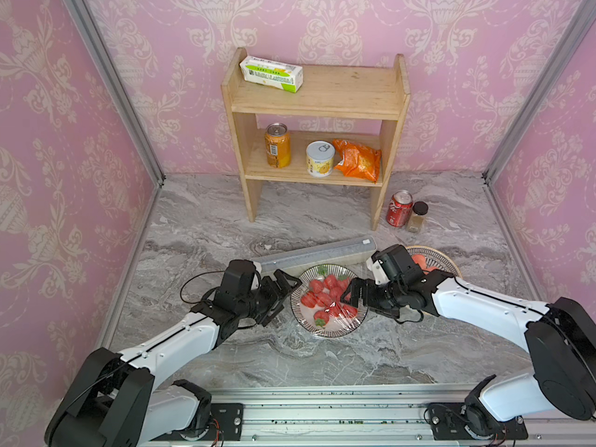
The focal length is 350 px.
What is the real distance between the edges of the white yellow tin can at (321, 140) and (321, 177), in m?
0.099
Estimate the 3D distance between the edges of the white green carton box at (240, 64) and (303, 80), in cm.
15.5
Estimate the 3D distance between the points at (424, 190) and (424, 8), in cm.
56.7
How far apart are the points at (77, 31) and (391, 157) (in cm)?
82.3
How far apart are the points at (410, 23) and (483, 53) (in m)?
0.226
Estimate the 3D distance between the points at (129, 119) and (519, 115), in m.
1.187
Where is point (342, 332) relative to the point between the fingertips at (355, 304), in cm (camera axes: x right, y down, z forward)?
-3.9, 6.0, -3.3
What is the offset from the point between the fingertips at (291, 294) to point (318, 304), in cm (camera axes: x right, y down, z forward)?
6.8, 3.4, 3.3
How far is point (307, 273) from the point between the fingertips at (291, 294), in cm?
9.7
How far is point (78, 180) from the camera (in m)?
0.849
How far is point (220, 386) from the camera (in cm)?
80.7
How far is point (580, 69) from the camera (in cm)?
87.7
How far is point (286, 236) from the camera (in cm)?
106.7
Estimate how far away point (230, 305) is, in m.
0.683
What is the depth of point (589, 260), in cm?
84.3
